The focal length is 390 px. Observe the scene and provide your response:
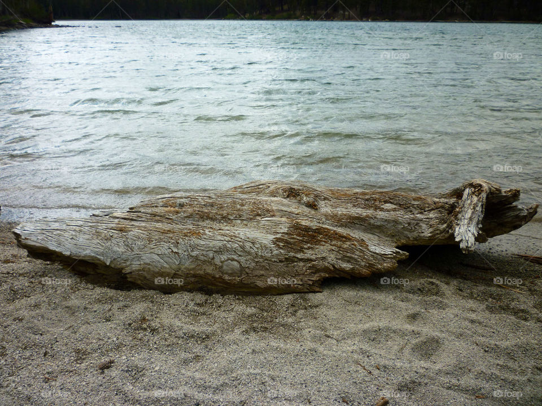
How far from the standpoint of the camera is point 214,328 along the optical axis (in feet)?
8.54

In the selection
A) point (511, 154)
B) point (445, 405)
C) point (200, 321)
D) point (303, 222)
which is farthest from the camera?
point (511, 154)

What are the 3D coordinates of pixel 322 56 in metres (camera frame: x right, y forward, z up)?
(3.63, 27.64, 10.46)

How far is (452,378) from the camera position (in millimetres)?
2197

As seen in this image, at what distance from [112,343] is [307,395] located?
1.25m

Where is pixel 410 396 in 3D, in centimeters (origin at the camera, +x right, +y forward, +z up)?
(75, 208, -104)

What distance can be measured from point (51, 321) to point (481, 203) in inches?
135

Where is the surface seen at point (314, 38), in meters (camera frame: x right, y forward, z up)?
(5.42, 48.16, 20.47)

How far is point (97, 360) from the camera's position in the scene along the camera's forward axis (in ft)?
7.55

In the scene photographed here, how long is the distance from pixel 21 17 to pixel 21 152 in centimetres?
7419

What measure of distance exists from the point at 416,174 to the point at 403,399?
5.02 metres

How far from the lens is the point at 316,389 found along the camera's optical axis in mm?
2125

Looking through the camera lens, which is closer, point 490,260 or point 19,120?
point 490,260

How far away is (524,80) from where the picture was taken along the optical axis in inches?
641

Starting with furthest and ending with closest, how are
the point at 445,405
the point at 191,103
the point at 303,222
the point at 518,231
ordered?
1. the point at 191,103
2. the point at 518,231
3. the point at 303,222
4. the point at 445,405

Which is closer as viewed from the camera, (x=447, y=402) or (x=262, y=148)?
(x=447, y=402)

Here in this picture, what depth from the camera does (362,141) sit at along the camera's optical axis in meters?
8.40

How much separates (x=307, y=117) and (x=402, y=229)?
7.62 meters

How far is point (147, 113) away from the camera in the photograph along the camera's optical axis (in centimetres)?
1090

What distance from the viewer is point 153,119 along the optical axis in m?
10.2

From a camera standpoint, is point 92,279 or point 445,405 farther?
point 92,279

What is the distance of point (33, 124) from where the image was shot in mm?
9273

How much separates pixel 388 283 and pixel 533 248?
1969mm
